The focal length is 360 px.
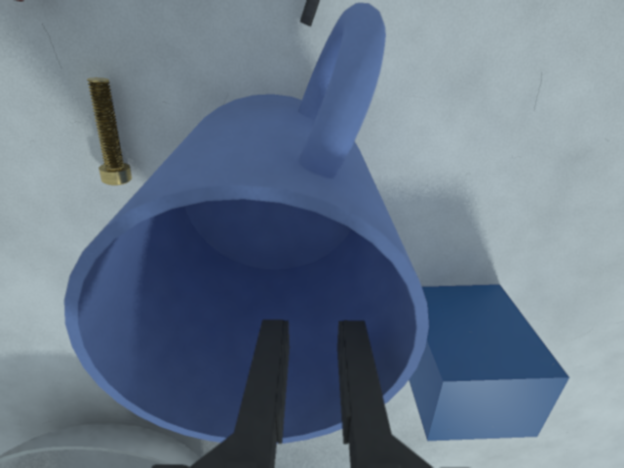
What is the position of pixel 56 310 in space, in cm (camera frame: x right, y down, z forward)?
(-14.6, 4.4, 20.8)

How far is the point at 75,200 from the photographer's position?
0.567 feet

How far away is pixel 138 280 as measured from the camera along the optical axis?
123 millimetres

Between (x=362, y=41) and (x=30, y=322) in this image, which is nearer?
(x=362, y=41)

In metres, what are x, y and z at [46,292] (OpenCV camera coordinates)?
(-0.146, 0.032, 0.201)

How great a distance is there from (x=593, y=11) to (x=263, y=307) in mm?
178

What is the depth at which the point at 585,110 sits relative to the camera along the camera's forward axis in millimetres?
159

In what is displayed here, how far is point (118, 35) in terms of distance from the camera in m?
0.139

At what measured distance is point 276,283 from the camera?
18.3cm

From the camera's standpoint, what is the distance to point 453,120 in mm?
159

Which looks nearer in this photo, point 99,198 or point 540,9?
point 540,9

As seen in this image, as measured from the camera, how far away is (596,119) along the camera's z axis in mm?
161

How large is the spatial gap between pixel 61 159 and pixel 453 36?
0.570 ft

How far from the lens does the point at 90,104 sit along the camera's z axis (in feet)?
0.496

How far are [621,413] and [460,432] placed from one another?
0.662 ft

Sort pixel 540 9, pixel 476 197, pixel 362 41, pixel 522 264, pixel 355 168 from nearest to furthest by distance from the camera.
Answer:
pixel 362 41, pixel 355 168, pixel 540 9, pixel 476 197, pixel 522 264

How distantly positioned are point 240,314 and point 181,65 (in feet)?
0.345
